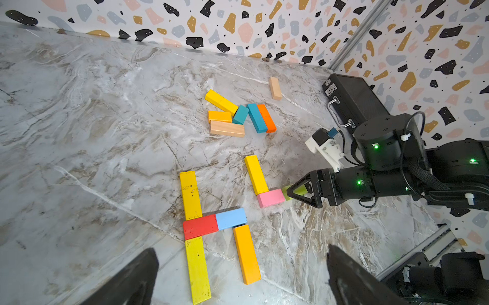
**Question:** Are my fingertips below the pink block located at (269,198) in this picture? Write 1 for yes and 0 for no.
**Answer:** 1

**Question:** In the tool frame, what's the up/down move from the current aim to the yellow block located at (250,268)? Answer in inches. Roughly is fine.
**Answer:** 8 inches down

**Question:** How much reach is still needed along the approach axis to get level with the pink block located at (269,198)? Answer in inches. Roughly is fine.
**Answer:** 9 inches

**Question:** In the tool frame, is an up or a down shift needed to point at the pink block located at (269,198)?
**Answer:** down

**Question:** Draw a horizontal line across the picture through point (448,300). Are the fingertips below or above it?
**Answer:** above

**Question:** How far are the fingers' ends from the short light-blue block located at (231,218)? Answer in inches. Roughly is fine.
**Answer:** 10 inches

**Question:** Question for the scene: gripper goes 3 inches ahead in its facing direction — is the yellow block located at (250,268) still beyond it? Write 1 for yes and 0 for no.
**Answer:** 1

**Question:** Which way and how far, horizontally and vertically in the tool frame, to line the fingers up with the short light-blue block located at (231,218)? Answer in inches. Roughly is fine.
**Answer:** 1 inch left; 6 inches down

